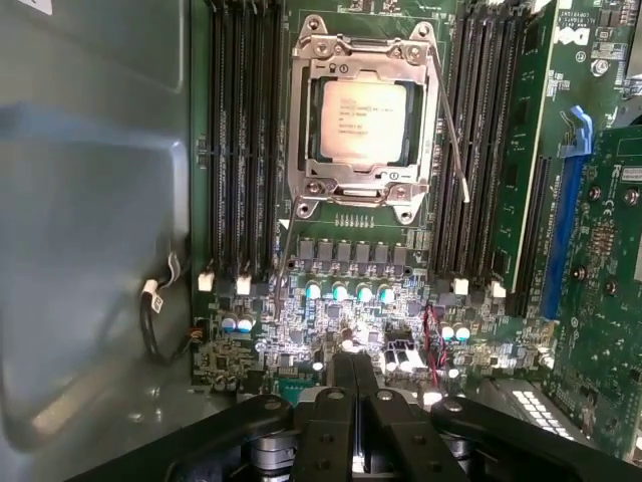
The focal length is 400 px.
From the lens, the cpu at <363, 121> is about 7.9 inches away.
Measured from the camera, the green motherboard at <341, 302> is 9.0 inches away.
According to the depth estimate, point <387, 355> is 9.1 inches from the camera.
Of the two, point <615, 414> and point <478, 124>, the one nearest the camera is point <615, 414>.
